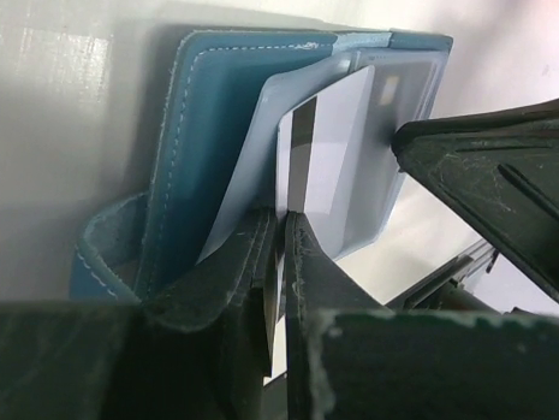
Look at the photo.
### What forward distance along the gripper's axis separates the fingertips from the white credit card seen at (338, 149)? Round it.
~0.02m.

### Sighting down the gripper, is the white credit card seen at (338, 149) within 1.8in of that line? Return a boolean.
True

